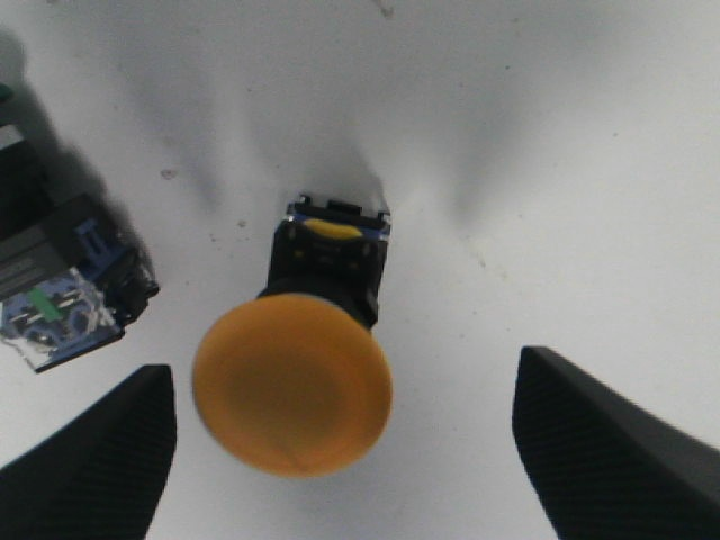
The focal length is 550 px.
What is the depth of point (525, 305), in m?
0.18
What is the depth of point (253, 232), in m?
0.18
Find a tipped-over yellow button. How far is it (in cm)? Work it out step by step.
Location: (294, 385)
Opposite edges: (194, 385), (390, 385)
Size in the image = 390 - 194 = 196 px
Actual size: about 3.8 cm
Depth = focal length * actual size / size in the image = 550 * 3.8 / 196 = 10.7 cm
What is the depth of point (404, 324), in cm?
18.8
